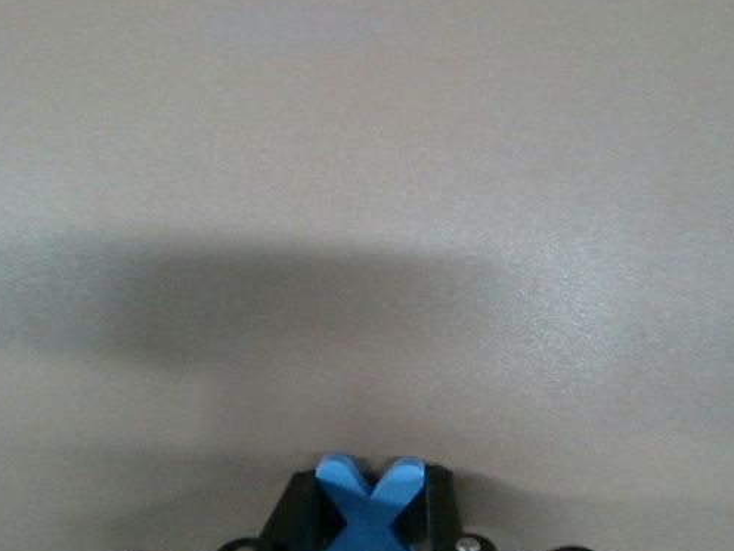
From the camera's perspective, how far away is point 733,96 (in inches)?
5.95

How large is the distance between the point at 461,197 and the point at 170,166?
0.08m

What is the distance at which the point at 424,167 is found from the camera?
0.16m

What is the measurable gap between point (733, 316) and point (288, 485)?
0.13m

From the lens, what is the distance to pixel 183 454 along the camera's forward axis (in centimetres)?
15.7

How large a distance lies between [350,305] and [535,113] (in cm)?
7.3

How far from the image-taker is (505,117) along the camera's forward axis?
0.510 feet

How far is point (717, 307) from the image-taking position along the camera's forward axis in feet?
0.49

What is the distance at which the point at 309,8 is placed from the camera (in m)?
0.16

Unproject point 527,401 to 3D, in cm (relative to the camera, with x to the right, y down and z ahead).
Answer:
(4.4, 3.4, 15.1)

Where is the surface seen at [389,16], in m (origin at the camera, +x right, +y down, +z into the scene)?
(0.006, -0.071, 0.159)

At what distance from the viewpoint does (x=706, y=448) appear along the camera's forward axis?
14.7cm

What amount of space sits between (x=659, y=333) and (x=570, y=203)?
0.04 meters

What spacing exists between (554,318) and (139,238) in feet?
0.38

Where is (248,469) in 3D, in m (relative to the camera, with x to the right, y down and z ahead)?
(-0.032, 0.052, 0.156)

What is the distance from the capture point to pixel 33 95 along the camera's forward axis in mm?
164

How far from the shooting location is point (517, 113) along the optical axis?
0.15 meters

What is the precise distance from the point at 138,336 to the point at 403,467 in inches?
3.15
